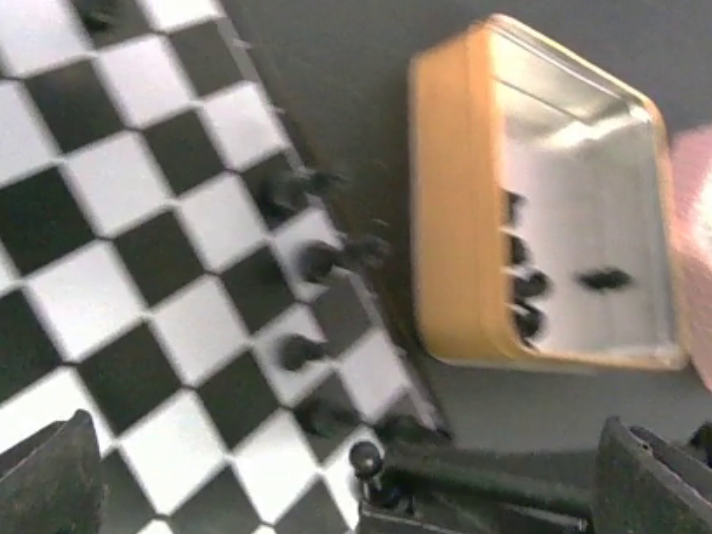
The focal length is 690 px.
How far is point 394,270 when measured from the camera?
35.6cm

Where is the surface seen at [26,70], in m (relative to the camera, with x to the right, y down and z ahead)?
(-0.115, -0.068, 0.231)

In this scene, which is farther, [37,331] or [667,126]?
[667,126]

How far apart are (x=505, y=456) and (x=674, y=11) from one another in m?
0.65

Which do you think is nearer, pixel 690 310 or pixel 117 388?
pixel 117 388

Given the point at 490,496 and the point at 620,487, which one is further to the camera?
the point at 490,496

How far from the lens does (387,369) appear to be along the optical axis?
32.1 centimetres

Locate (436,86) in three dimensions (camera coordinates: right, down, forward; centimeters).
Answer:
(4.4, -10.0, 37.1)

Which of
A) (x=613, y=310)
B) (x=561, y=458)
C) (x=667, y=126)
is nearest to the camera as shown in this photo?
(x=561, y=458)

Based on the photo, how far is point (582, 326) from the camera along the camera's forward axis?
46.1 centimetres

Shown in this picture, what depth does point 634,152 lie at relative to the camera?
1.545ft

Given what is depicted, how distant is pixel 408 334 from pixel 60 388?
0.18 metres

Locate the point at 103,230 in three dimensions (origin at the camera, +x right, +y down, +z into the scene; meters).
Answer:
(-0.090, -0.013, 0.241)

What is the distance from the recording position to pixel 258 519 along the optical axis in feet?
0.87

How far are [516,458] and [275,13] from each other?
24.5 centimetres

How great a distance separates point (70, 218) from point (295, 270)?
0.315 ft

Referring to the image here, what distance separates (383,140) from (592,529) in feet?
0.75

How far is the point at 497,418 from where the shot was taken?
392 millimetres

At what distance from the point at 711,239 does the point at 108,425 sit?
1.919 ft

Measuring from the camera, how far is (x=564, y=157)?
480mm

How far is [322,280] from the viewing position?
30.2 cm

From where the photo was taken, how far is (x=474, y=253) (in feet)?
1.10

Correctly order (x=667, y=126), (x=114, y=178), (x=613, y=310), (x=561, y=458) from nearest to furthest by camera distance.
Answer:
(x=561, y=458) < (x=114, y=178) < (x=613, y=310) < (x=667, y=126)
